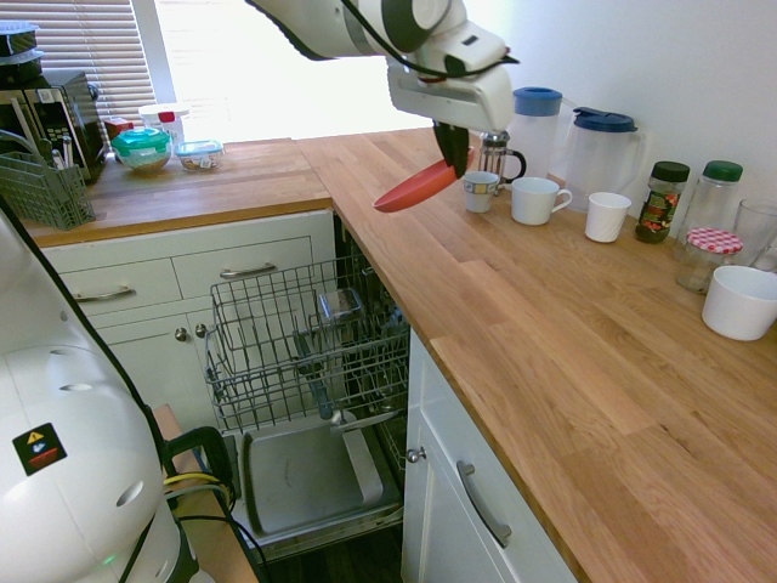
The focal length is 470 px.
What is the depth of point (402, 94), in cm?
68.4
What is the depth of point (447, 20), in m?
0.546
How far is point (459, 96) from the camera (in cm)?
60.8
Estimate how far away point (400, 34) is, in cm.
47.4
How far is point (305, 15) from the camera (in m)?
0.506
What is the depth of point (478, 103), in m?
0.589
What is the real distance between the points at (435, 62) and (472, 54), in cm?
4.8
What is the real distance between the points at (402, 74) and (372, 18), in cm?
19.4
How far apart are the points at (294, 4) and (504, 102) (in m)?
0.267
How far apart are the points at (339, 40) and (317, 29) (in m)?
0.027
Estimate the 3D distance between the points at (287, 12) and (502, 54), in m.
0.252
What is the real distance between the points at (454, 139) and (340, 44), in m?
0.225
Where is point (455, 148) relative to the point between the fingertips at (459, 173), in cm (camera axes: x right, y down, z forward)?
-1.2, -2.4, -4.7
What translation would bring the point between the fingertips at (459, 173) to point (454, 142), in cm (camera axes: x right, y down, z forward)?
-1.5, -3.0, -5.4
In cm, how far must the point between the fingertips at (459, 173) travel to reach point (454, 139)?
7.0
